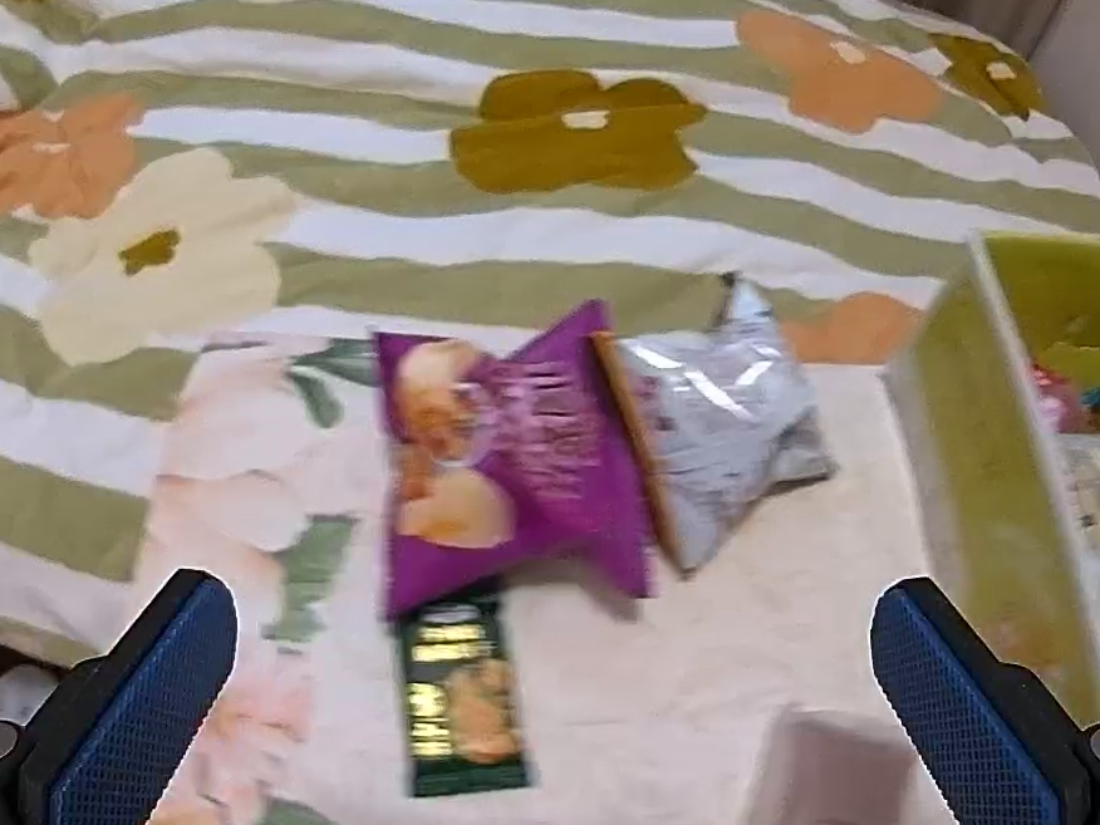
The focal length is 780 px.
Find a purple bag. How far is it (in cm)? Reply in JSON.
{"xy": [511, 452], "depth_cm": 29.0}
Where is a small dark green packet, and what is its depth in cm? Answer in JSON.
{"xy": [463, 736], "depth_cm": 28.8}
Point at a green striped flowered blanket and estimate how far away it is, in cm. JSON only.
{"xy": [226, 113], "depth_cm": 75.7}
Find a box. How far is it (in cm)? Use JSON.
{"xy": [1007, 549], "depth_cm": 29.8}
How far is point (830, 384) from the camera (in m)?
0.433
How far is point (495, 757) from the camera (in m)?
0.286
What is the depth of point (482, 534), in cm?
29.4
